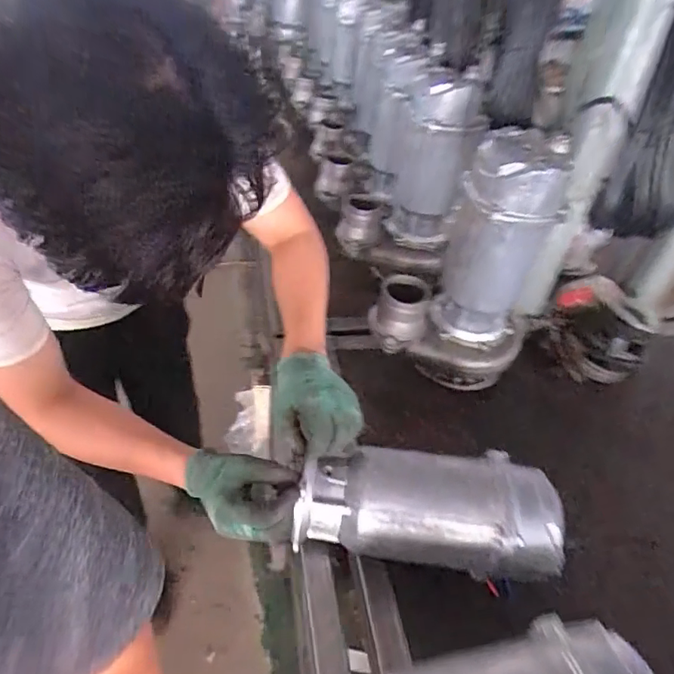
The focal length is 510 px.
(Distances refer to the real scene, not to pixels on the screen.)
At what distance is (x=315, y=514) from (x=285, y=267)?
0.390 meters

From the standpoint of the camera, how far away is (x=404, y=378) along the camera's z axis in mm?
877

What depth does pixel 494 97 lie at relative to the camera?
822 millimetres

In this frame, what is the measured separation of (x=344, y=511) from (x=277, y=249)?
395mm

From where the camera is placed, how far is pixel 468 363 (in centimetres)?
79.7

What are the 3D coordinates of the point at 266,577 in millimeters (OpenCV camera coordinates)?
(-190, 646, 1379)

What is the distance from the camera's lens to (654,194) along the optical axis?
60.0 centimetres

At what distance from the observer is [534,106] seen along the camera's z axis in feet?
2.586

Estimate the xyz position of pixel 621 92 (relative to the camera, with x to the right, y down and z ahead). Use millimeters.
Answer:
(381, -328, 689)

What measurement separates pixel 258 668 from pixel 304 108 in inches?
60.24

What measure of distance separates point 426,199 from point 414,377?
449mm

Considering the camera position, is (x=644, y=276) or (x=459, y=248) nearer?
(x=459, y=248)

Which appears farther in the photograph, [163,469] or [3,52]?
[163,469]

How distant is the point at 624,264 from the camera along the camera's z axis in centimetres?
93.7

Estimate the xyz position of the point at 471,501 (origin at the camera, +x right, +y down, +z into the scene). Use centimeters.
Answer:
(14.7, 18.0, 56.3)

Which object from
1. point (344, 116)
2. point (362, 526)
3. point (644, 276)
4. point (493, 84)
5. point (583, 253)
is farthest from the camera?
point (344, 116)

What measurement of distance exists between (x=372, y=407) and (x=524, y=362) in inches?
11.49

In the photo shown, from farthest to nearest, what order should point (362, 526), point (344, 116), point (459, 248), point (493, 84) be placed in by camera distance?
point (344, 116), point (493, 84), point (459, 248), point (362, 526)

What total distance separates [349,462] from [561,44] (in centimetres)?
64.5

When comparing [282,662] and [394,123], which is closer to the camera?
[394,123]

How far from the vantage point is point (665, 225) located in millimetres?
864

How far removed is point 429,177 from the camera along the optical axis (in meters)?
1.051

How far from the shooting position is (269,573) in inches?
54.39
